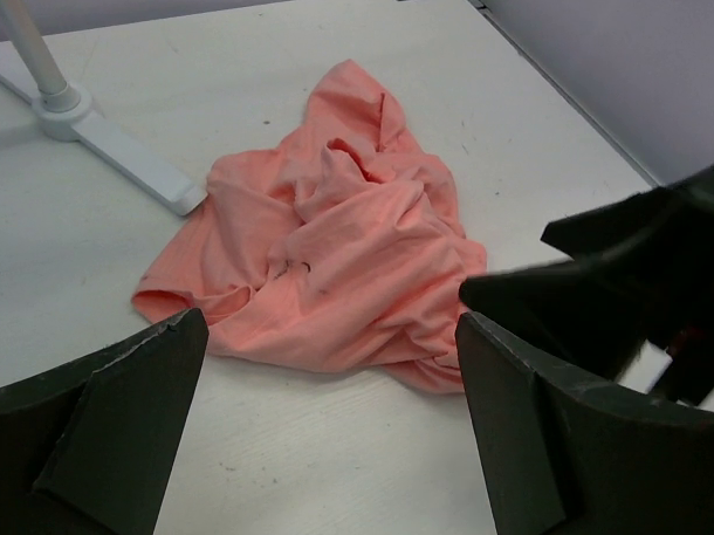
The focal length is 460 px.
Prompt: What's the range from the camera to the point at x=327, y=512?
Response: 0.327 m

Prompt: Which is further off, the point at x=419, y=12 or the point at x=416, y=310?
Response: the point at x=419, y=12

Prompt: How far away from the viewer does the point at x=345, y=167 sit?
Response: 0.350 m

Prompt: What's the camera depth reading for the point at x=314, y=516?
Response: 0.324 m

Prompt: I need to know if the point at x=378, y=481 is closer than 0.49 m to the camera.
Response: yes

